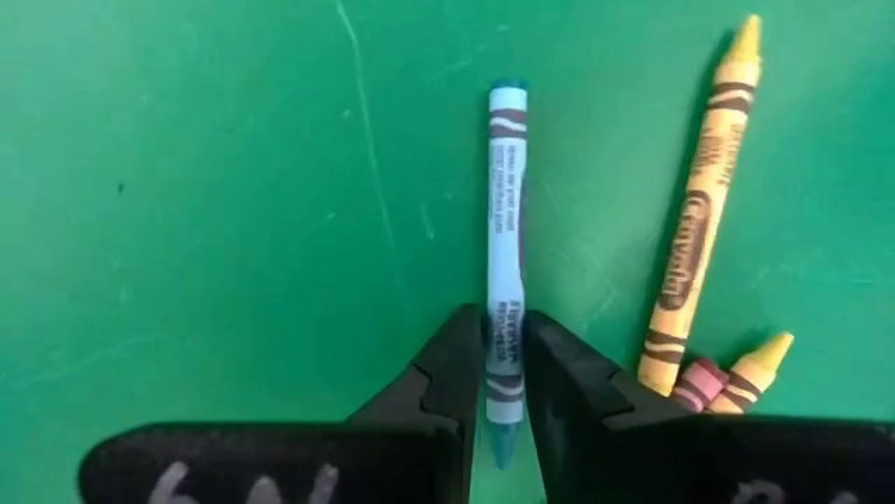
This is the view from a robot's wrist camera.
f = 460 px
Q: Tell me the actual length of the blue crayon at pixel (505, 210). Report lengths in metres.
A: 0.091 metres
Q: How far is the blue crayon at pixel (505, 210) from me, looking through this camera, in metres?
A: 0.103 metres
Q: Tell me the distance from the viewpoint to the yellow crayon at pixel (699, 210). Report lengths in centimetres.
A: 10.6 centimetres
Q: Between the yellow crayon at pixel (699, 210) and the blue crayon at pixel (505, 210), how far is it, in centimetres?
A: 4.6 centimetres
